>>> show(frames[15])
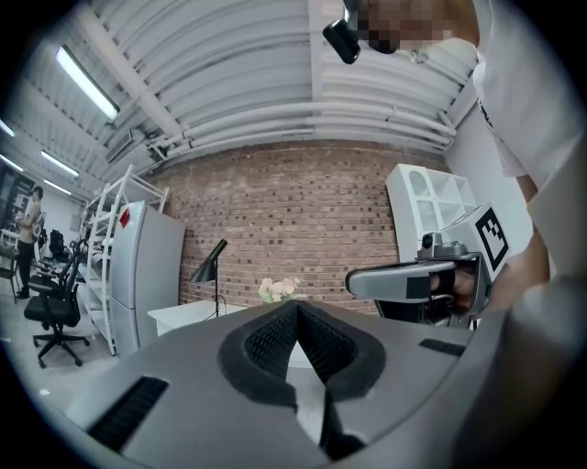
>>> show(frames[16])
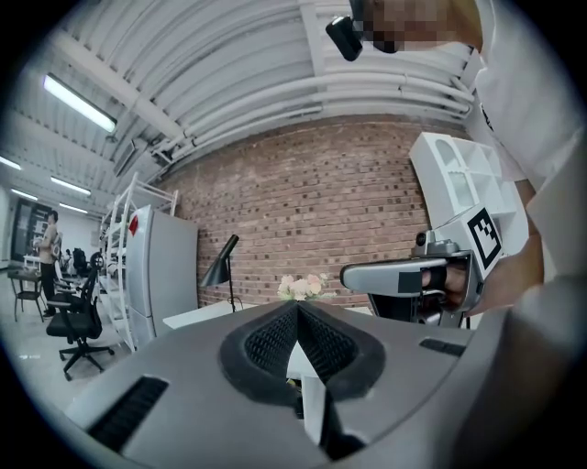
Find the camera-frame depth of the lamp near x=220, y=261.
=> 61.5 cm
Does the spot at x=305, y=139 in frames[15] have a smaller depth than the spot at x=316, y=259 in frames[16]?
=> no
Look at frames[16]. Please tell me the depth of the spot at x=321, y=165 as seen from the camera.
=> 113.7 cm
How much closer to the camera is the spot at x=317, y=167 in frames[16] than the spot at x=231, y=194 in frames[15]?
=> 23.5 cm
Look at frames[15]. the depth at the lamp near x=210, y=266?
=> 67.4 cm
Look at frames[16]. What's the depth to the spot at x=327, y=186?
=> 109.0 cm
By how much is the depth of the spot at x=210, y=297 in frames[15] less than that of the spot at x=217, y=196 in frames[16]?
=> 22.7 cm
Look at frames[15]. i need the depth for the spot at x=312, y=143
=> 146.1 cm
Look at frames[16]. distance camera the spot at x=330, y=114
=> 122.3 cm
